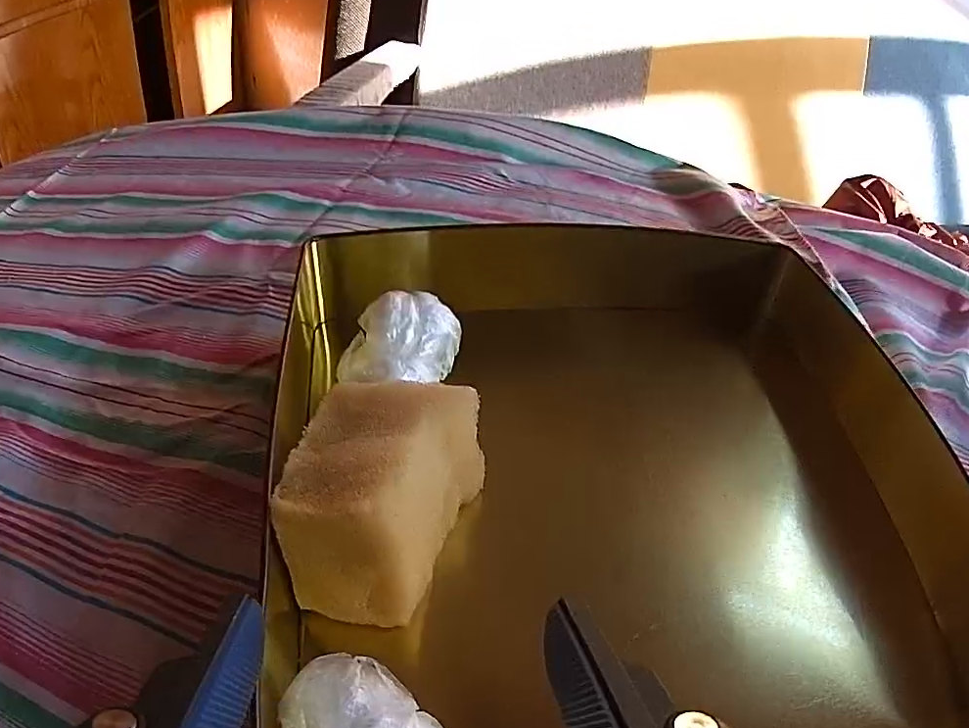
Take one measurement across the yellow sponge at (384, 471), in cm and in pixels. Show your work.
True size ≈ 8.5 cm
Endpoints: (311, 610), (431, 384)
Apparent size = √((431 − 311)² + (610 − 384)²) = 256 px
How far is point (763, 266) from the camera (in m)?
0.291
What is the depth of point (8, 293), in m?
0.349
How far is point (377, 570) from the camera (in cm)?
17.6
